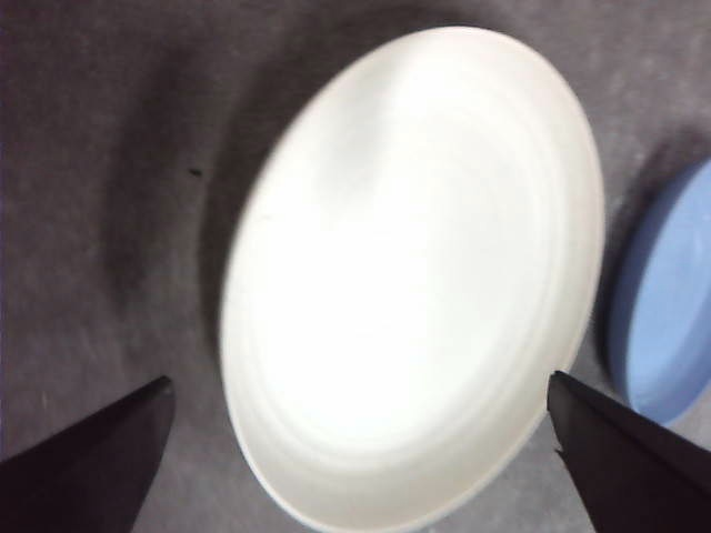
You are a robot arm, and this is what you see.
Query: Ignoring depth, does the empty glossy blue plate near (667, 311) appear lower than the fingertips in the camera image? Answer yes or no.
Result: no
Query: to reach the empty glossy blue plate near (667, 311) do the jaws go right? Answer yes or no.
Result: yes
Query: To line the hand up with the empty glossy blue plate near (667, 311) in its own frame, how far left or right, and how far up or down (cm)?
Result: right 21.9cm and down 8.8cm
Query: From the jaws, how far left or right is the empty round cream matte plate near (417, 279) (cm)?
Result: right 2.3cm
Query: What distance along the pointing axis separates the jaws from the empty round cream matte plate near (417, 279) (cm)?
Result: 10.4cm
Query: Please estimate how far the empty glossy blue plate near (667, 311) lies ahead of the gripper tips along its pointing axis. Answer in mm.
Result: 229mm
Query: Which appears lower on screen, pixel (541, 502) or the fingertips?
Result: pixel (541, 502)
